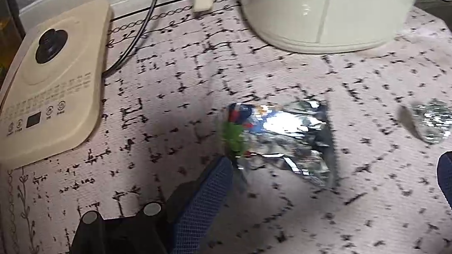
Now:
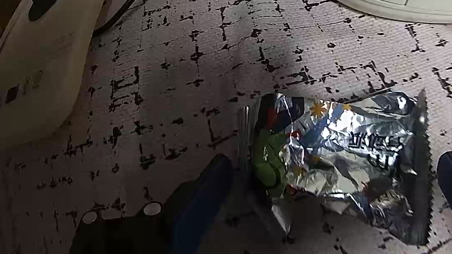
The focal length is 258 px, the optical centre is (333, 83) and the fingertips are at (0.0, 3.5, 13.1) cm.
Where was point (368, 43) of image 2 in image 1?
[295, 71]
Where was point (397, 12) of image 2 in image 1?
[314, 48]
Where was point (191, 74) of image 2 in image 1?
[179, 100]
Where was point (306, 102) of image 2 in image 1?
[254, 108]
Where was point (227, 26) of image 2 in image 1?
[200, 68]
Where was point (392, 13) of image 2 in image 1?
[311, 49]
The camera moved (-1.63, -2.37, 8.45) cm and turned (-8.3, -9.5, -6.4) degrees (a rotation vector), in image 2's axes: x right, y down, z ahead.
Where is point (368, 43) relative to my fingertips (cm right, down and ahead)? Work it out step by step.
In image 1: (295, 71)
Lens distortion: small
Without the rotation = (295, 71) rotated by (8.3, 9.5, 6.4) degrees = (341, 32)
Shift in x = 341 - 368 = -27 px
Pixels from centre = 341 - 333 = 8 px
Depth = (focal length * move right - pixels from centre * move ahead) / shift = (258 * (-1.63) - 8 * 8.45) / (-27) = (-420.54 - 67.6) / (-27) = -488.14 / (-27) = 18.1 cm
Right of the camera = (x - centre x) * depth / focal length = (368 - 333) * 18.1 / 258 = 2.5 cm
Down from the camera = (y - centre y) * depth / focal length = (43 - 83) * 18.1 / 258 = -2.8 cm
From the fingertips = (right, down, depth) - fingertips = (2.5, -2.8, 18.1) - (0.0, 3.5, 13.1) = (2.5, -6.3, 5.0) cm
Is that point where the fingertips would close? no
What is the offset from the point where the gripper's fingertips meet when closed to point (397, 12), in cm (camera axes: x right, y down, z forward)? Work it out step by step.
In image 1: (314, 48)
Lens distortion: too large to triangulate
Depth by eye: about 17.4 cm
Right of the camera: about 4.5 cm
Down from the camera: about -5.0 cm
From the fingertips = (right, down, depth) - fingertips = (4.5, -5.0, 17.4) - (0.0, 3.5, 13.1) = (4.5, -8.5, 4.3) cm
Is that point where the fingertips would close? no
